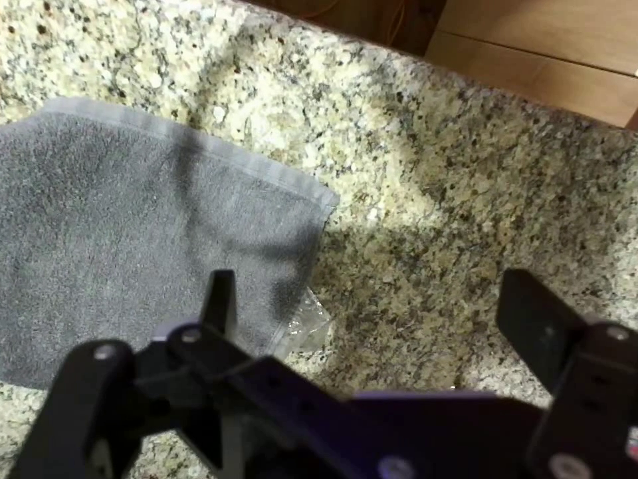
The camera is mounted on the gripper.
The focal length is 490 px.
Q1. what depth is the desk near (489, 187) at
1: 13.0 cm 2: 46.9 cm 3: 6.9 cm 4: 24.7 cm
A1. 2: 46.9 cm

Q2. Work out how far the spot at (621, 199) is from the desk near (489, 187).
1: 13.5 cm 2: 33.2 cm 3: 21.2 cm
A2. 1: 13.5 cm

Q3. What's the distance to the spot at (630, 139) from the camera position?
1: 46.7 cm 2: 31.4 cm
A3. 1: 46.7 cm

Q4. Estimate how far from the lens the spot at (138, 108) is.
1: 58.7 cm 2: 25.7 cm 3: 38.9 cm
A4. 3: 38.9 cm

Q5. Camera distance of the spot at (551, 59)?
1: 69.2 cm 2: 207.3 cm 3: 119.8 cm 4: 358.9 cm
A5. 1: 69.2 cm

